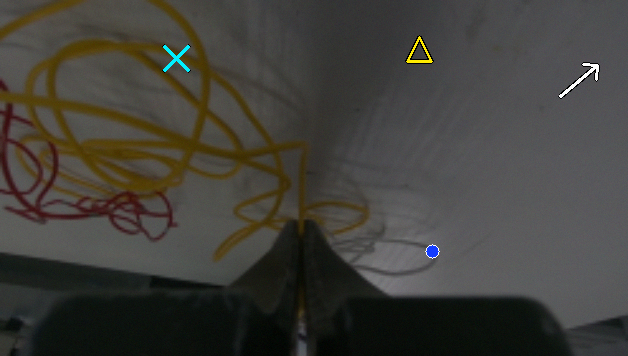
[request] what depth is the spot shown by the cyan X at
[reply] roughly 94mm
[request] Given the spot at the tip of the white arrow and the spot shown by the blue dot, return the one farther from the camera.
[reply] the spot shown by the blue dot
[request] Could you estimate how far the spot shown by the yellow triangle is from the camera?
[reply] roughly 86mm
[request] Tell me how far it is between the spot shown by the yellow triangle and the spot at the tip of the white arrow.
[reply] roughly 41mm
